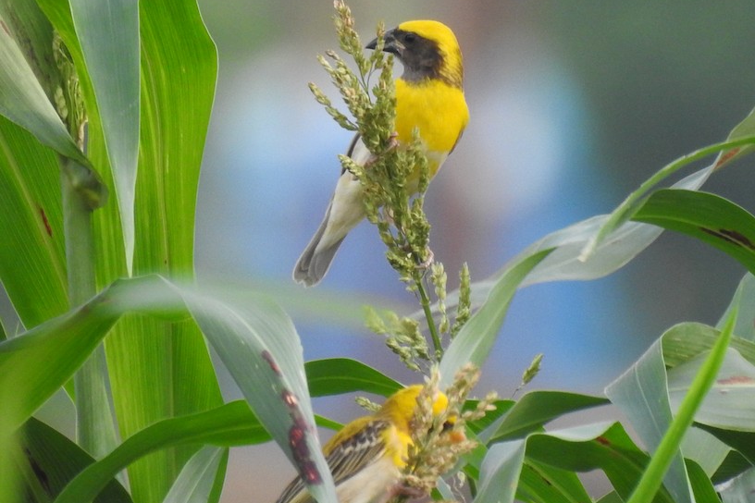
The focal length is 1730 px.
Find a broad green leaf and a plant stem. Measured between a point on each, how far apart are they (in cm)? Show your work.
Broad green leaf: at (162, 214), depth ≈ 88.8 cm
Plant stem: at (79, 295), depth ≈ 85.2 cm
Offset across the image ≈ 5.1 cm
Depth offset = 88.8 − 85.2 = 3.6 cm
Straight-line distance = √(offset across the image² + depth offset²) = √(5.1² + 3.6²) = 6.2 cm
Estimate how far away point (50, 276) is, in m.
0.886
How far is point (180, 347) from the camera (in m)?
0.901
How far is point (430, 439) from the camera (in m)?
0.749
